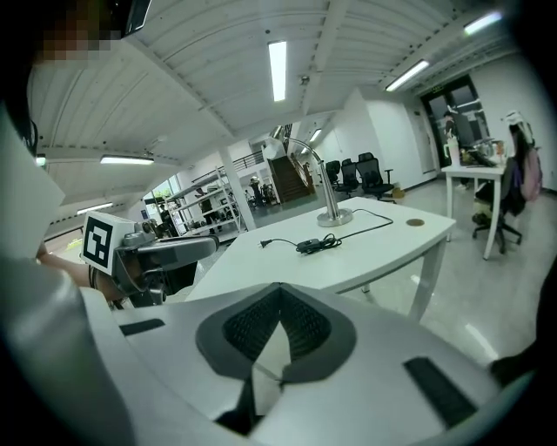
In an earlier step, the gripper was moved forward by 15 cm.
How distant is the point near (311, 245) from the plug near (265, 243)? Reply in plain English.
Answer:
I get 213 mm.
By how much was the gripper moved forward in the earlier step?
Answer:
15 cm
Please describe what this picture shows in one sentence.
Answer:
A wide-angle view from a gripper shows a white table bearing a desk lamp and its black cord, in a bright office with chairs, shelving and ceiling lights.
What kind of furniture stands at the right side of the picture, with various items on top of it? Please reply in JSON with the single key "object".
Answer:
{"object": "white desk"}
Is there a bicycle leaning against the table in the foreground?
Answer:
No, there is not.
